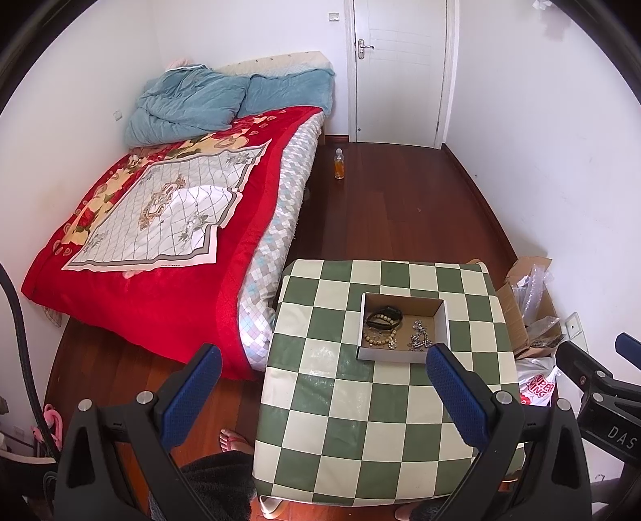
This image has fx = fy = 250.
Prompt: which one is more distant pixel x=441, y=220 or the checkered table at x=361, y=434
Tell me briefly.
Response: Pixel x=441, y=220, by depth.

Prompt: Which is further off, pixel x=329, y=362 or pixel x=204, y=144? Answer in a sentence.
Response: That's pixel x=204, y=144.

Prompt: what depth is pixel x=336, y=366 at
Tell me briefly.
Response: Depth: 46.0 centimeters.

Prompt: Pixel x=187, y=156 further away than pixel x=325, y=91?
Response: nope

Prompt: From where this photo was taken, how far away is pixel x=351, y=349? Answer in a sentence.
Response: I'd estimate 48.2 centimeters.

